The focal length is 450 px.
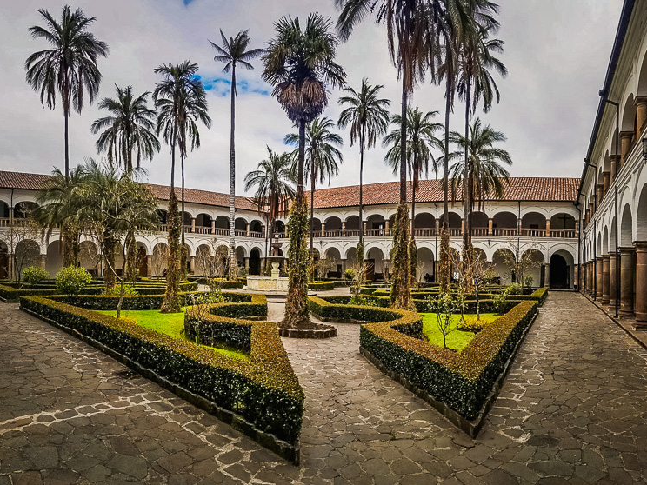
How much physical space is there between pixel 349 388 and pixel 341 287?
25.8 metres

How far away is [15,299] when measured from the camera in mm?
18185

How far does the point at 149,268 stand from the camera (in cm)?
3562

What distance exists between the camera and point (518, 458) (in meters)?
4.90

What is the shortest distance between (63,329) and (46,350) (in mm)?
2614

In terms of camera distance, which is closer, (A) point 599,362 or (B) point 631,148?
(A) point 599,362

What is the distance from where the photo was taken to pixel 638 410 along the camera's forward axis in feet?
20.6

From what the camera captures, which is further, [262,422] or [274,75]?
[274,75]

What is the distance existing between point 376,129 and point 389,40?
16.5 m

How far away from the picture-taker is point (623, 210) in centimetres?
1438

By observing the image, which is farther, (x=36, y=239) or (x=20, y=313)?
(x=36, y=239)

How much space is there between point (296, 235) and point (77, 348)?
601cm

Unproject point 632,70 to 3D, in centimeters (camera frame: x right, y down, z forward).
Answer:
(821, -456, 1210)

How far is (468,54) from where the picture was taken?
812 inches

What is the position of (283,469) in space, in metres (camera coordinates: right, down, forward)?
(-0.41, 2.34, 4.64)

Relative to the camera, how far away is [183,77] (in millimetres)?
25956

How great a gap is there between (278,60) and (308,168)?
20896mm

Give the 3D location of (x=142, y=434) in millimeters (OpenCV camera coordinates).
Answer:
(-2126, 2249, 5280)

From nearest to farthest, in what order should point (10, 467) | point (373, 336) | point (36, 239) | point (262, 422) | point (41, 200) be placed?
point (10, 467) < point (262, 422) < point (373, 336) < point (41, 200) < point (36, 239)

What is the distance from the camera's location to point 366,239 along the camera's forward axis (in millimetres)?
38952

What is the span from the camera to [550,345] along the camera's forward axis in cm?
1116

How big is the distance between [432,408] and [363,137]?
26.2 m

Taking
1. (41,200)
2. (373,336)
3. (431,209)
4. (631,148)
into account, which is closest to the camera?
(373,336)
